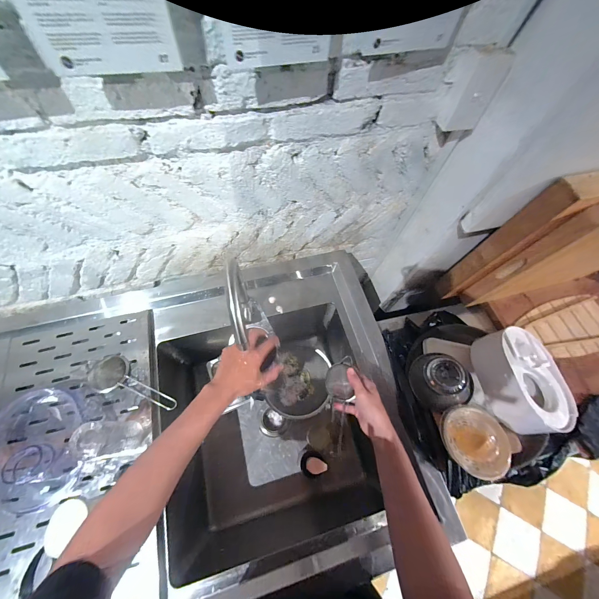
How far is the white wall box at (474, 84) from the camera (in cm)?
49.3
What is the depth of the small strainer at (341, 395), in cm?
56.4
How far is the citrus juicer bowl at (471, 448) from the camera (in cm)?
58.1
